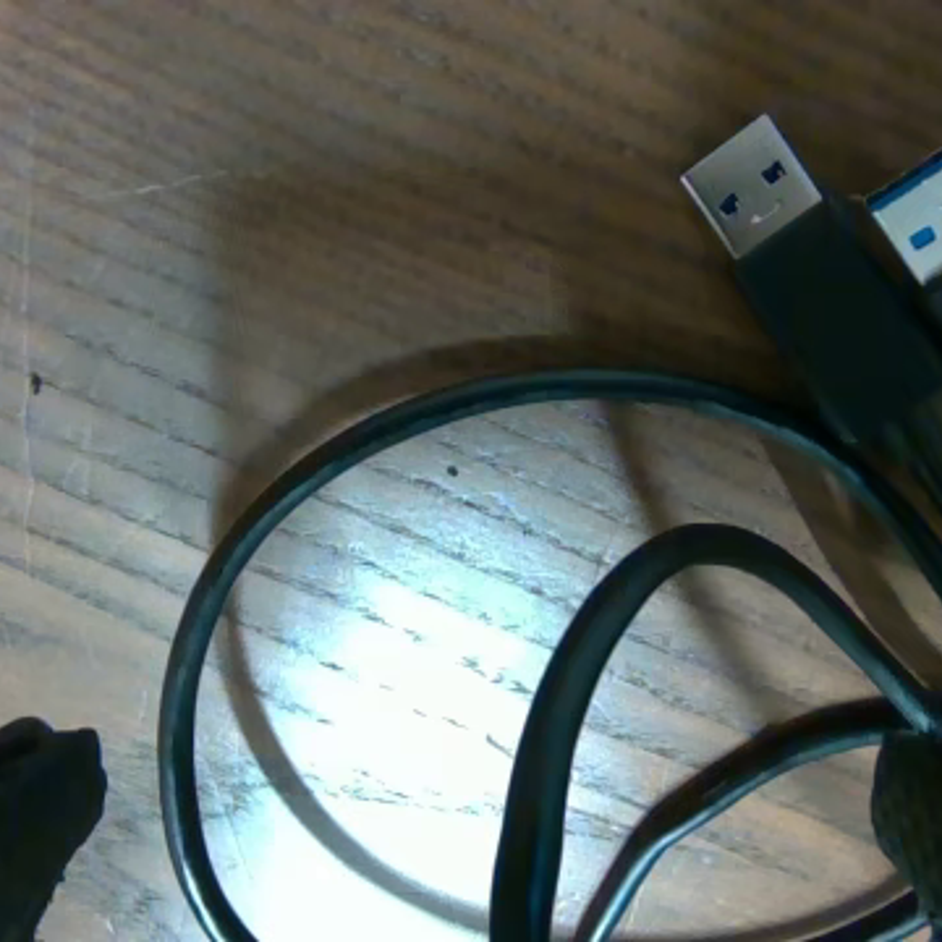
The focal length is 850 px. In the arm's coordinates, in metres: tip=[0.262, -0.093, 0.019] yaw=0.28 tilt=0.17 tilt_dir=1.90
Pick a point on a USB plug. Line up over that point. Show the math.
USB plug: pixel (830, 302)
Going straight down, the gripper lands at: (486, 641)
Offset right in the image ≈ 0.042 m
Offset up in the image ≈ 0.050 m
Image right, in the arm's axes = (cos(yaw), sin(yaw)) = (cos(0.28), sin(0.28)) = (0.961, 0.276)
Image up, in the arm's axes = (-sin(yaw), cos(yaw)) = (-0.276, 0.961)
Move = offset right · image right + offset up · image up = 0.042 · (0.961, 0.276) + 0.050 · (-0.276, 0.961) = (0.027, 0.060) m
Goal = tip + move = (0.262, -0.093) + (0.027, 0.060) = (0.289, -0.033) m
Distance to move = √(0.027² + 0.060²) = 0.066 m
Lined up before moving (within 0.02 m)? 0.066 ≥ 0.02, so no
